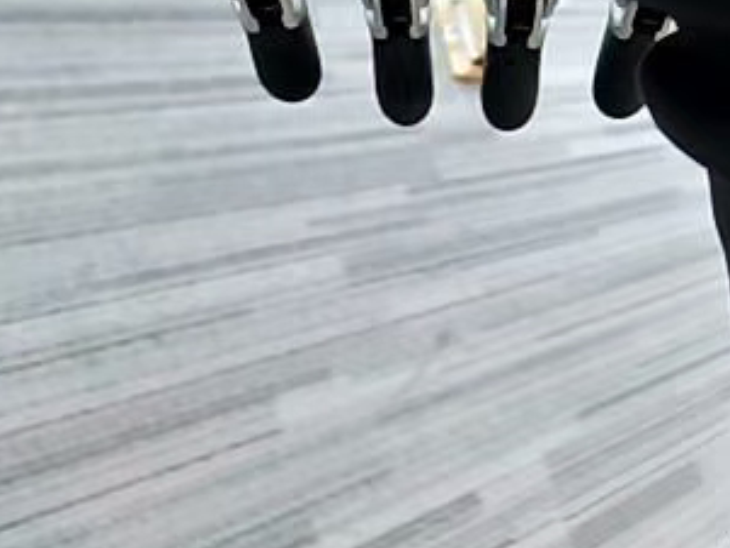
1. Is the surface at (x=537, y=544) more remote from the camera than the surface at (x=554, y=207)?
(A) Yes
(B) No
B
2. The surface at (x=682, y=124) and the surface at (x=202, y=260): which is further from the camera?
(A) the surface at (x=202, y=260)
(B) the surface at (x=682, y=124)
A
3. Work out which of the surface at (x=267, y=178) and the surface at (x=721, y=510) is closer to the camera.
(A) the surface at (x=267, y=178)
(B) the surface at (x=721, y=510)
A
